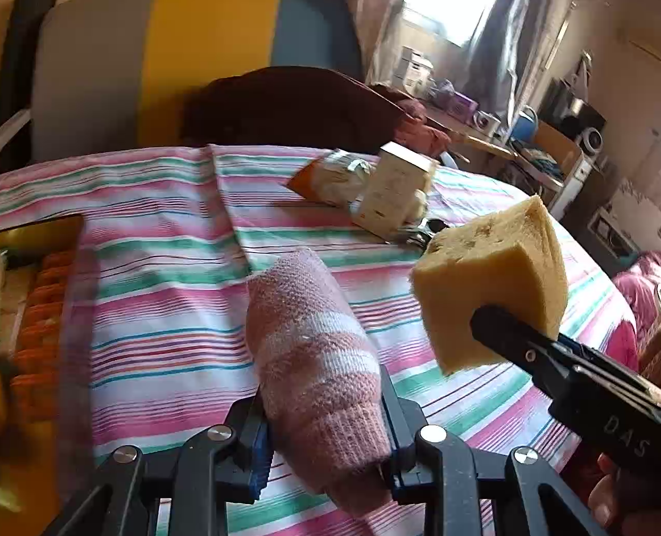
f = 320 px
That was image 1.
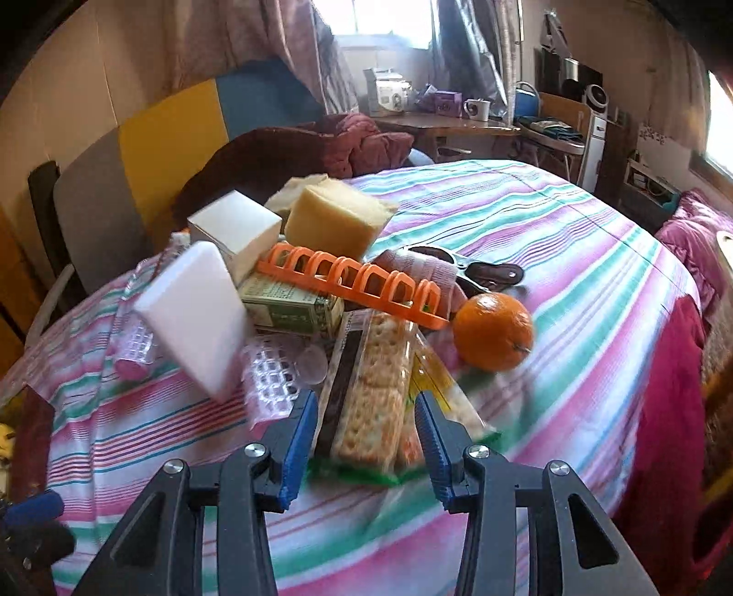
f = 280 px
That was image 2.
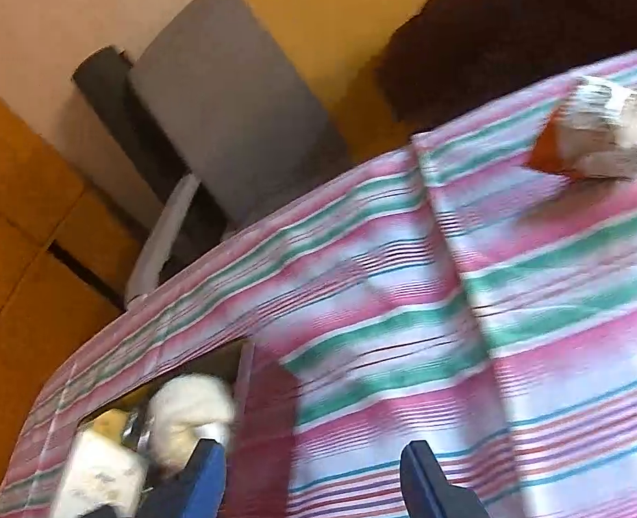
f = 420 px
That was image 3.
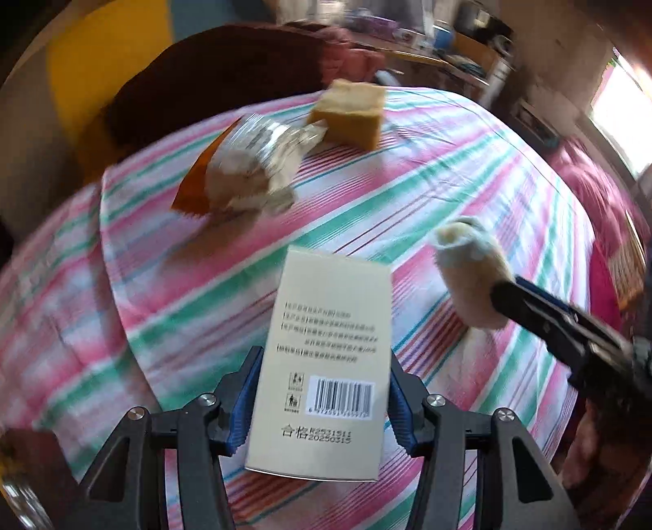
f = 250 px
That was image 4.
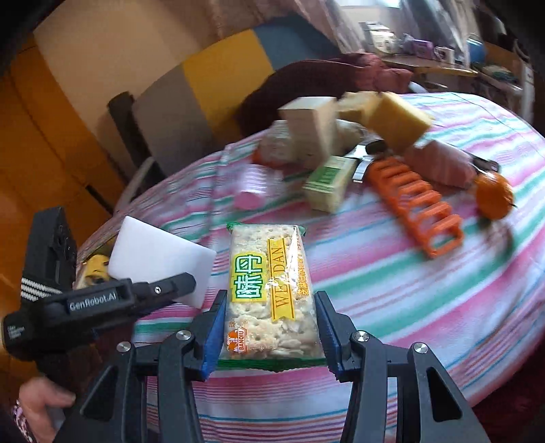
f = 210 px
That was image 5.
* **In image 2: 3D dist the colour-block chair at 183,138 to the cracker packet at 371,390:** 96.2 centimeters
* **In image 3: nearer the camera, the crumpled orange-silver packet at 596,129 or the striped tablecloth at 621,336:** The striped tablecloth
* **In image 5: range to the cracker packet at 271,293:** 11.1 centimeters
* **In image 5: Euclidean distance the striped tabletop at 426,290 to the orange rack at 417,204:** 9.1 centimeters
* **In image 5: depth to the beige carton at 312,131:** 22.6 centimeters
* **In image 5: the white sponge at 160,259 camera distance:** 16.8 centimeters
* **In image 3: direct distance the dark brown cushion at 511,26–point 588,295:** 52.4 centimeters
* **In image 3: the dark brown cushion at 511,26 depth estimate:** 52.5 centimeters
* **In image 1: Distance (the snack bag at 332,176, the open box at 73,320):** 27.7 centimeters
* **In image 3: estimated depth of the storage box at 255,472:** 20.0 centimeters
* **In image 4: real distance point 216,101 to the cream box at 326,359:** 52.3 centimeters
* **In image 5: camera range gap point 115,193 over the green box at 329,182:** 91.5 centimeters
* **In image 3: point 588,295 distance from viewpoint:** 19.4 centimeters
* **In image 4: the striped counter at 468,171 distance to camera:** 26.3 centimeters
